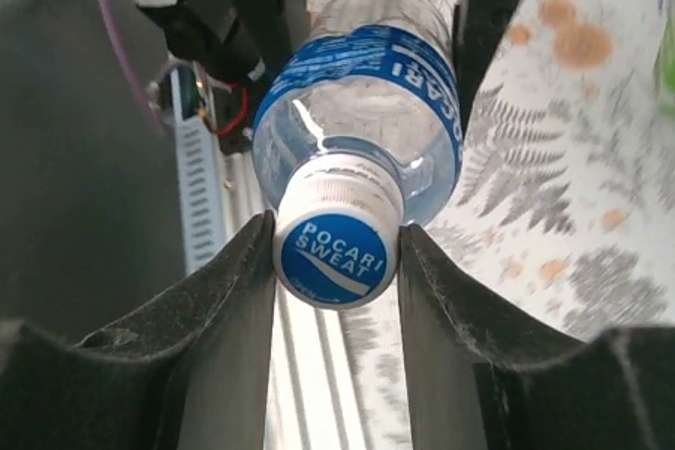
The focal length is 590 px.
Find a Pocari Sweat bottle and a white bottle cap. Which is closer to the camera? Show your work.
Pocari Sweat bottle: at (358, 130), depth ≈ 16.2 cm
White bottle cap: at (340, 205), depth ≈ 13.2 cm
Comparison: 13.2 < 16.2
Closer: white bottle cap
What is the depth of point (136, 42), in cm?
67.8
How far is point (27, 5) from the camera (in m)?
0.78
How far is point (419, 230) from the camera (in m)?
0.13
